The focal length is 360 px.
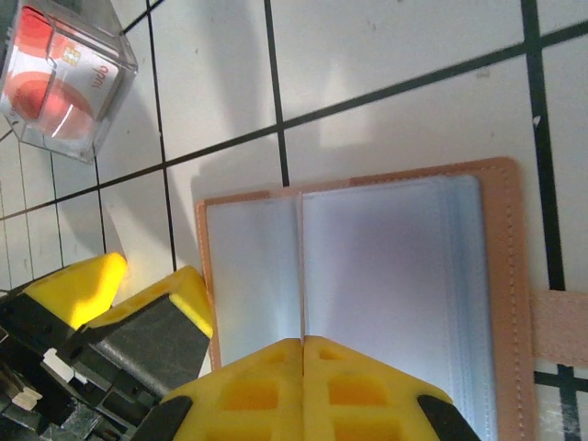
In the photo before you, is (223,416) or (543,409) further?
(543,409)

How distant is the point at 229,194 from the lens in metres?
0.19

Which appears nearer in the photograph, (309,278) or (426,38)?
(426,38)

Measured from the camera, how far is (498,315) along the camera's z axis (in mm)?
114

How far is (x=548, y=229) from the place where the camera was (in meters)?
0.11

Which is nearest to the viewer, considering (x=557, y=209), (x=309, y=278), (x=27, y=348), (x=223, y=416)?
(x=223, y=416)

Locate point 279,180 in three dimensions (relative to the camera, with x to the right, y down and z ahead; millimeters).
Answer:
(-7, -21, 171)

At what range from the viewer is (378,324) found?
0.14 metres

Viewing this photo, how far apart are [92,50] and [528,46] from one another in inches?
9.42

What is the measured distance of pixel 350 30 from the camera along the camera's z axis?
0.14m

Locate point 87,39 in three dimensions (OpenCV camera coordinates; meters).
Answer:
(-0.131, -0.117, 0.229)

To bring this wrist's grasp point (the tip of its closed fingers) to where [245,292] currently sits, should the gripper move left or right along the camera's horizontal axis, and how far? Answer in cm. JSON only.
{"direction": "left", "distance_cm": 2.6}

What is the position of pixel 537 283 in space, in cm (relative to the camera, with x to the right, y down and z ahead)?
(7.3, 1.8, 10.8)

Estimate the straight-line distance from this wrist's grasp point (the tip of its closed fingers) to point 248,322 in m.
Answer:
0.09

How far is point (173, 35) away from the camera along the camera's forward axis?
0.711 feet

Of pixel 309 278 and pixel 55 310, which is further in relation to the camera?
pixel 55 310

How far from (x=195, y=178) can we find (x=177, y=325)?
8.4 cm

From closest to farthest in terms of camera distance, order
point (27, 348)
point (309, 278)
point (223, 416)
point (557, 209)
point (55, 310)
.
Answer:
point (223, 416)
point (557, 209)
point (309, 278)
point (27, 348)
point (55, 310)

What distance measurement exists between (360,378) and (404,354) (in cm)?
7.0

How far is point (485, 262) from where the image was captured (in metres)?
0.12

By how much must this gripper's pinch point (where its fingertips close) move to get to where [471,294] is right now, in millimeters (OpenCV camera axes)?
(56, -11, 25)

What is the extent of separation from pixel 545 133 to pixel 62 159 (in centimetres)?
37.4

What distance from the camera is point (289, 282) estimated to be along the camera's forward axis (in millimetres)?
164

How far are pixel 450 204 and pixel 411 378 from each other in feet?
0.23

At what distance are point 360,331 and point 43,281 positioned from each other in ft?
0.72

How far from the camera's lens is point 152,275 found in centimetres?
25.1

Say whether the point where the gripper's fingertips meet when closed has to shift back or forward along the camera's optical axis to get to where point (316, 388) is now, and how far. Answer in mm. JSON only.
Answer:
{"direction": "back", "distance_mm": 27}
